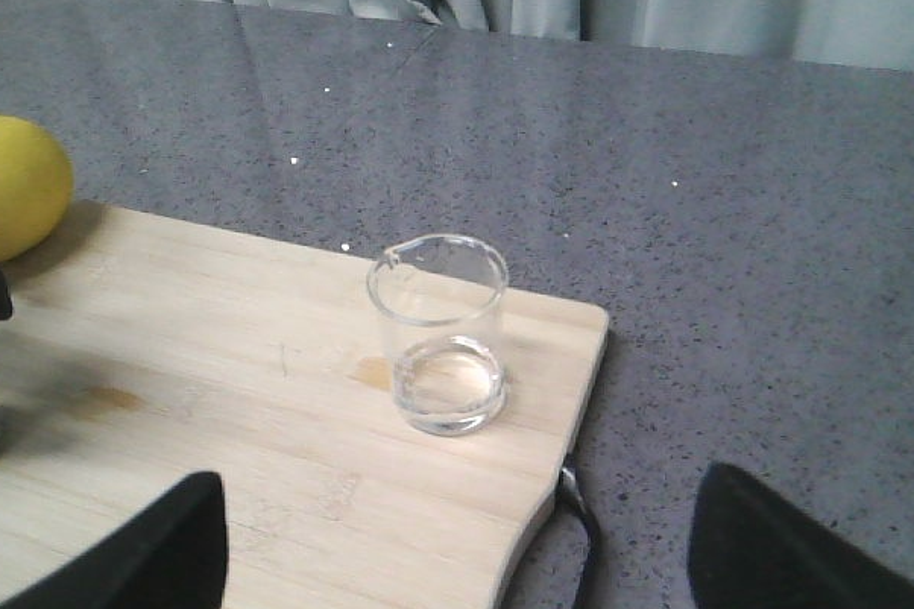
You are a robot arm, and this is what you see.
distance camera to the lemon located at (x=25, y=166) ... 34.2 centimetres
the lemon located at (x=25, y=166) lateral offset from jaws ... 20.0 centimetres to the left
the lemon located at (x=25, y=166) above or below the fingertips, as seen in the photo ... above
